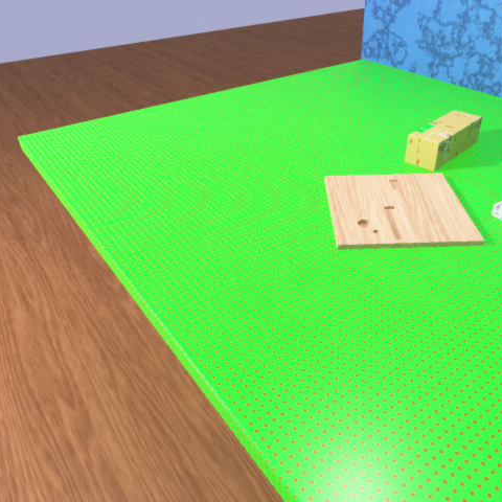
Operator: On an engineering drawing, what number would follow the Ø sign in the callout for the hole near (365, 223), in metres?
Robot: Approx. 0.021 m
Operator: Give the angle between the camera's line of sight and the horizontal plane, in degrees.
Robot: Approx. 36 degrees
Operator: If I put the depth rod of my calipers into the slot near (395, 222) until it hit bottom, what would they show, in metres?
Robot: Approx. 0.005 m
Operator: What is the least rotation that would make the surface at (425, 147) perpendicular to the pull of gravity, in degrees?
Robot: Approx. 90 degrees
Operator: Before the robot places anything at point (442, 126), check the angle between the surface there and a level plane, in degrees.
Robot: Approx. 0 degrees
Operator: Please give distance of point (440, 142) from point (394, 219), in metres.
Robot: Approx. 0.196 m
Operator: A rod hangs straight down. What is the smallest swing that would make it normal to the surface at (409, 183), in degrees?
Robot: Approx. 0 degrees
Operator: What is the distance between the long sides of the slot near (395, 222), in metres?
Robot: Approx. 0.016 m
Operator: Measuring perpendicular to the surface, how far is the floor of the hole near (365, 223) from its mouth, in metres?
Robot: Approx. 0.007 m
